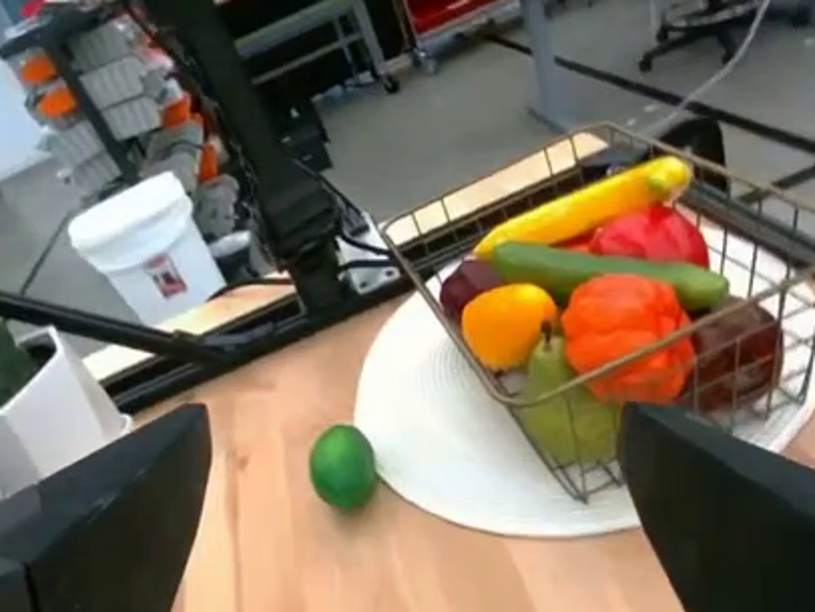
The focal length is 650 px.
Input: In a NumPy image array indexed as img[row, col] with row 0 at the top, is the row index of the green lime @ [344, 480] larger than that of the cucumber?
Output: yes
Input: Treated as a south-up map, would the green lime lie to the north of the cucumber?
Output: yes
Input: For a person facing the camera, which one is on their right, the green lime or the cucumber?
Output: the green lime
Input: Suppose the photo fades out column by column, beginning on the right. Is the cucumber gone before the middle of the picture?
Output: yes
